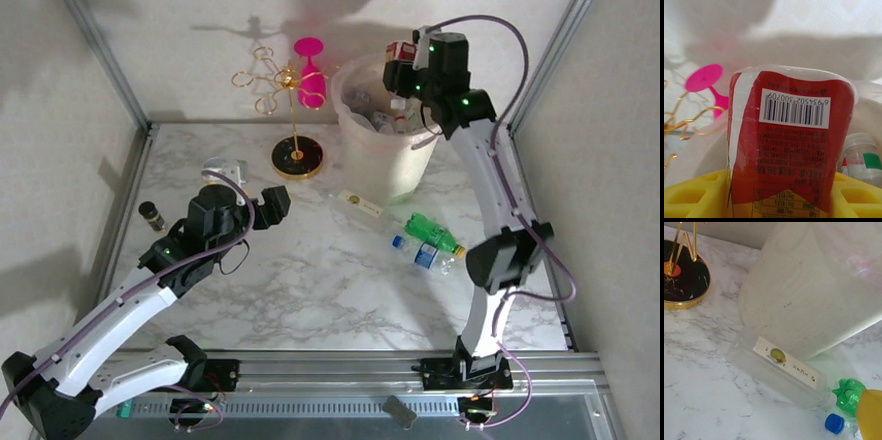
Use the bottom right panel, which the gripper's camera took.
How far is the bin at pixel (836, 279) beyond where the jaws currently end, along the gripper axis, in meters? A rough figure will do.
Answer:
About 0.23 meters.
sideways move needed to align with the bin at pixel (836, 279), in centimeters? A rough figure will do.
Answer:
Something like 12 centimeters to the right.
